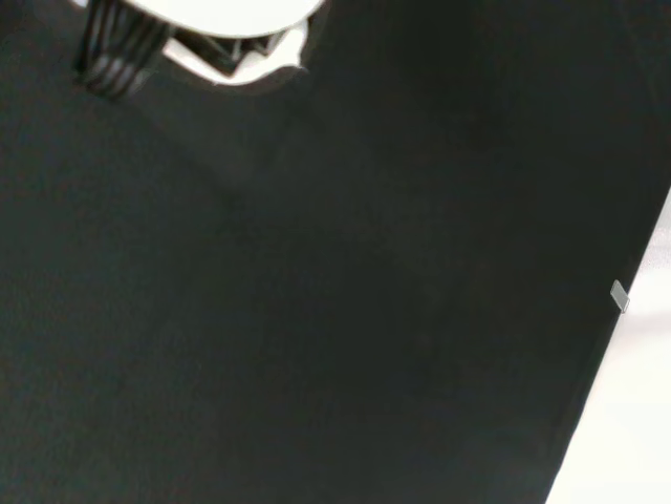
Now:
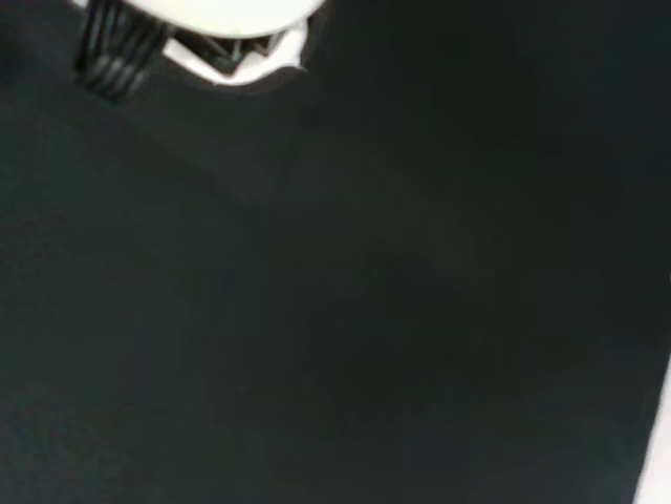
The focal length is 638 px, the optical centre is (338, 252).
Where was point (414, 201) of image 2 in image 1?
[385, 198]
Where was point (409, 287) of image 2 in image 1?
[370, 281]
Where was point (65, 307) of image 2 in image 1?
[35, 271]
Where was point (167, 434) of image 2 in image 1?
[122, 404]
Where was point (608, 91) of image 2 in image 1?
[575, 112]
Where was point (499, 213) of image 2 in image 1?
[461, 218]
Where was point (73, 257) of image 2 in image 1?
[48, 222]
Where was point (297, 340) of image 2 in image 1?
[258, 324]
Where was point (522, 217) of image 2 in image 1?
[482, 224]
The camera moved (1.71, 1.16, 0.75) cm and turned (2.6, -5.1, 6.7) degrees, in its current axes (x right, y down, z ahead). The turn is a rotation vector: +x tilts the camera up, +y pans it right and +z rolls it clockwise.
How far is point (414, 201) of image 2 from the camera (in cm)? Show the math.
Same point in image 1: (385, 198)
Lens distortion: small
Corrected for the turn = (385, 198) rotated by (-2.6, 5.1, -6.7) degrees = (437, 218)
Disparity in x = 437 − 414 = 23 px
Pixels from centre = 437 − 338 = 99 px
Depth = (focal length × move right − pixels from centre × move ahead) ÷ disparity = (638 × 1.71 − 99 × 0.75) ÷ 23 = (1090.98 − 74.25) ÷ 23 = 1016.73 ÷ 23 = 44.2 cm
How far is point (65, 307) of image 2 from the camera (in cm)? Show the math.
Same point in image 1: (35, 271)
Lens distortion: small
Corrected for the turn = (35, 271) rotated by (-2.6, 5.1, -6.7) degrees = (107, 330)
Disparity in x = 107 − 65 = 42 px
Pixels from centre = 107 − 338 = -231 px
Depth = (focal length × move right − pixels from centre × move ahead) ÷ disparity = (638 × 1.71 − (-231) × 0.75) ÷ 42 = (1090.98 − (-173.25)) ÷ 42 = 1264.23 ÷ 42 = 30.1 cm
